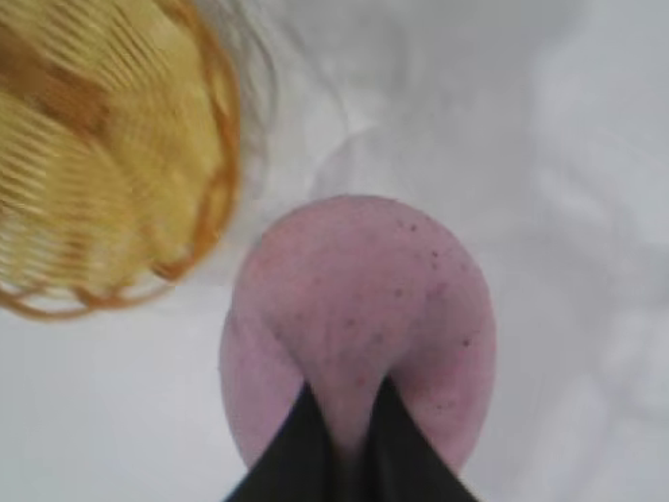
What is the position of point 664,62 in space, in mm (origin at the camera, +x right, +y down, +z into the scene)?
(95, -54, 199)

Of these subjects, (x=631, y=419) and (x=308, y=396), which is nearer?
(x=308, y=396)

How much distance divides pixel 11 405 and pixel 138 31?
15.4 cm

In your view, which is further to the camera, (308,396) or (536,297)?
(536,297)

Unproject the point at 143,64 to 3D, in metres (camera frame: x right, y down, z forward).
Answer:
(-0.055, -0.054, 0.201)

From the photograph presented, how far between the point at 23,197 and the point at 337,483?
165mm

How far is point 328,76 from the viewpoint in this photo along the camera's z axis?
0.212 meters

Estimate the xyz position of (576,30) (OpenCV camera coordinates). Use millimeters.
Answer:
(70, -64, 200)

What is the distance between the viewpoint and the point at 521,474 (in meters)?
0.241

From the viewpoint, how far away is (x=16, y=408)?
26.6cm

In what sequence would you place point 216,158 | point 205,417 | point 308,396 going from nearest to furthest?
point 308,396 < point 216,158 < point 205,417

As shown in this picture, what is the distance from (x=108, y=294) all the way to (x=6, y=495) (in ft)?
0.404

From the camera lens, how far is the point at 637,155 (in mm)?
206

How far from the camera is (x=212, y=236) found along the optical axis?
0.194 metres

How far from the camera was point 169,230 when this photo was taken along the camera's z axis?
20.7cm

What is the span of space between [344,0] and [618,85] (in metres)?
0.084

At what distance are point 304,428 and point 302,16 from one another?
0.474ft

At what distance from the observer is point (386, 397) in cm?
11.1

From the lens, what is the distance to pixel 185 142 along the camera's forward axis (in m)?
0.202

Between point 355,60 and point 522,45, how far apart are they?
4.9cm

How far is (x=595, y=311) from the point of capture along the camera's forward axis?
8.67 inches

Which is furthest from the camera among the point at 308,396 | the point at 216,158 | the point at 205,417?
the point at 205,417
